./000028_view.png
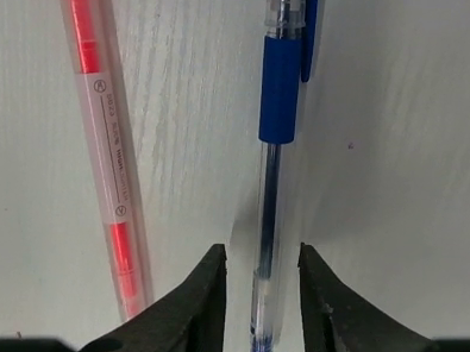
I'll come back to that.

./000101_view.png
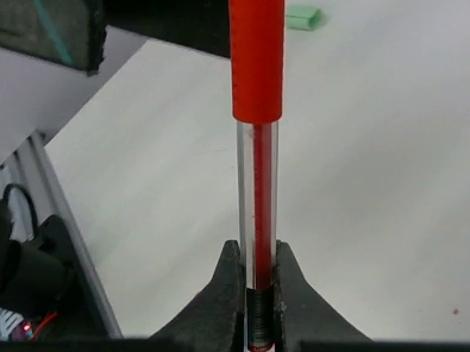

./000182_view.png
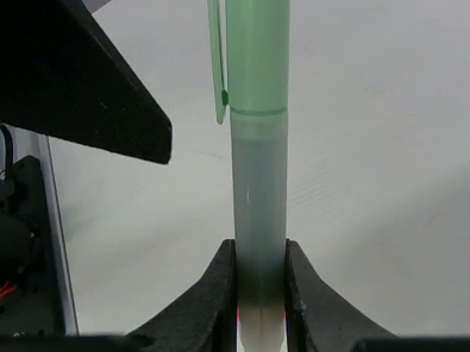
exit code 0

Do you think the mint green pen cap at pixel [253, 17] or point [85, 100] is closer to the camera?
The mint green pen cap at pixel [253, 17]
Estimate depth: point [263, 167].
11.2 centimetres
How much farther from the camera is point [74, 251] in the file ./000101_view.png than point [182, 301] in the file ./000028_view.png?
39.3 centimetres
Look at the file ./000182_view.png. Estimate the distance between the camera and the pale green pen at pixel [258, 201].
11.6 centimetres
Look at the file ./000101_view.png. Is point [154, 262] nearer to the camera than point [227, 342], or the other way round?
Point [227, 342]
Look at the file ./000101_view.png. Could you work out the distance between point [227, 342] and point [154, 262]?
36.5 centimetres
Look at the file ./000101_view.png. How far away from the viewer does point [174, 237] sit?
43.2 centimetres
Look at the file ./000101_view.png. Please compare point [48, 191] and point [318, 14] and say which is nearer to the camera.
Point [318, 14]
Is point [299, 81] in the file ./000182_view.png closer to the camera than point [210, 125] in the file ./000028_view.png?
Nope
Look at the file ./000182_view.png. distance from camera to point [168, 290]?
36.7 centimetres
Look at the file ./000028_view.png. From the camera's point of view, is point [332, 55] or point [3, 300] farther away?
Point [3, 300]
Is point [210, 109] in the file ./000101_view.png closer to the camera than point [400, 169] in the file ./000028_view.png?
Nope
